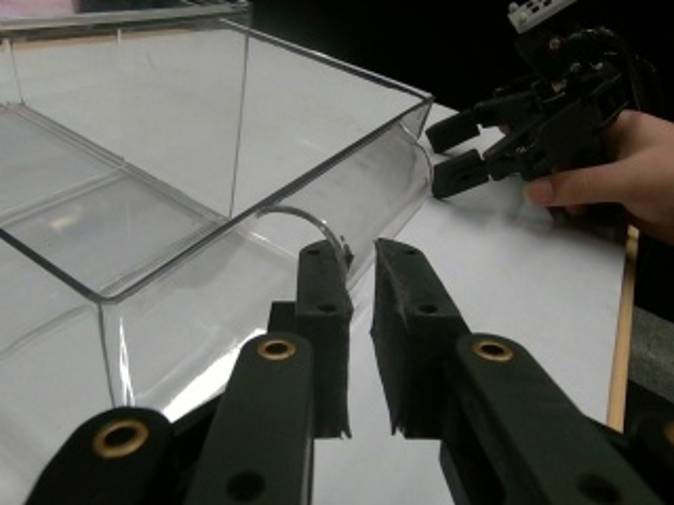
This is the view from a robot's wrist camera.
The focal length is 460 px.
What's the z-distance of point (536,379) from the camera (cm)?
6.5 cm
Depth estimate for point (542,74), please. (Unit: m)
0.304 m
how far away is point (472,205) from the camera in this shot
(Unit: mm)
340 mm
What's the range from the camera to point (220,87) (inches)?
7.9 in
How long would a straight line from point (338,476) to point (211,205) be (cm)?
15.6 cm
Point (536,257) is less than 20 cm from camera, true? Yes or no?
no
